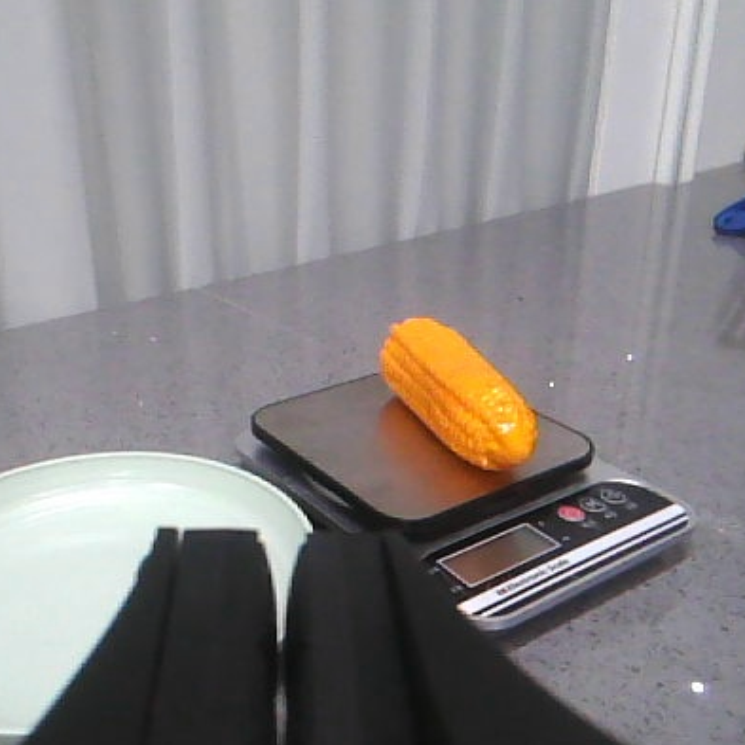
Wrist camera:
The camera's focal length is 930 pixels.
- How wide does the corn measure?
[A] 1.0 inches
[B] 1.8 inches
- B
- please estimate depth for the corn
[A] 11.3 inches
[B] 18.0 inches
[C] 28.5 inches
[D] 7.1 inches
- B
